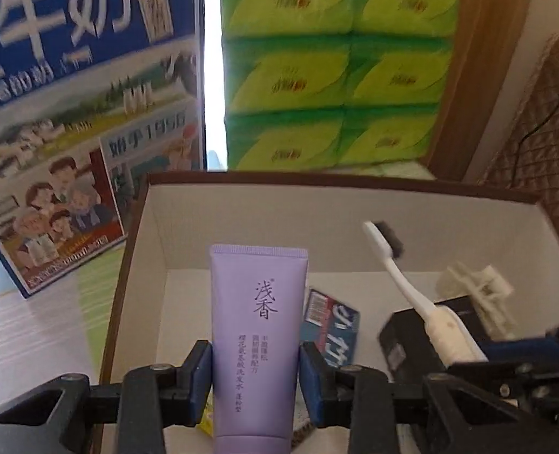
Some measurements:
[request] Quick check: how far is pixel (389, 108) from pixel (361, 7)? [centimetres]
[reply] 12.9
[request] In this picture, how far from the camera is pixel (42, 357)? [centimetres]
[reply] 29.0
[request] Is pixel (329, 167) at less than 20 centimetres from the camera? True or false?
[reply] False
